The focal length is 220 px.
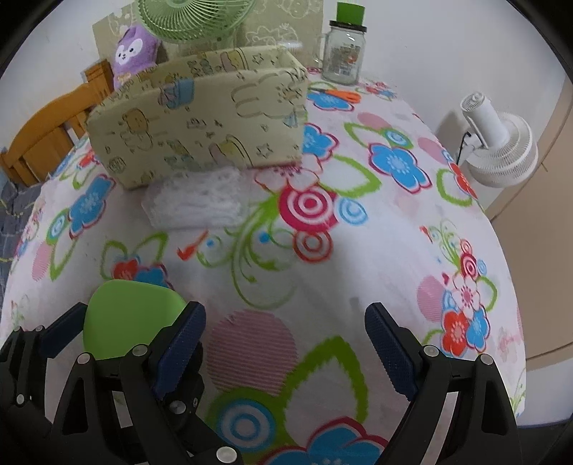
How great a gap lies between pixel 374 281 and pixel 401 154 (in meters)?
0.179

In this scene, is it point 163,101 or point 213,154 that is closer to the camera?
point 163,101

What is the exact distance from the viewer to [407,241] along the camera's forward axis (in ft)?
0.546

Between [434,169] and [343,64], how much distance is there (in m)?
0.271

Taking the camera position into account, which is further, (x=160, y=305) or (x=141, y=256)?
(x=141, y=256)

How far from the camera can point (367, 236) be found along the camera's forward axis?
0.549 ft

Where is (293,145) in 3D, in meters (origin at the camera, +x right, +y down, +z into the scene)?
(0.008, -0.088, 0.180)

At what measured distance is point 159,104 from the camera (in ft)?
0.388

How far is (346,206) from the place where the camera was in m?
0.182

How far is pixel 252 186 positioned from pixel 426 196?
178 mm

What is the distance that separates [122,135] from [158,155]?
0.135 feet

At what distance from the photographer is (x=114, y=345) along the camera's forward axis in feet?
0.327

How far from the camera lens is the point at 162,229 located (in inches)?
6.60

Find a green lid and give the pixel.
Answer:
(350, 14)

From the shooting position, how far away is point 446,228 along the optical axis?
175 millimetres

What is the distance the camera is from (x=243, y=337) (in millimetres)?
130

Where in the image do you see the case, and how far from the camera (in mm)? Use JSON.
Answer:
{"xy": [125, 315], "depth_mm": 110}

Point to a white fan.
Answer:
(501, 142)

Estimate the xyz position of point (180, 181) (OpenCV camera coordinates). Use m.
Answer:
(-0.092, -0.056, 0.173)
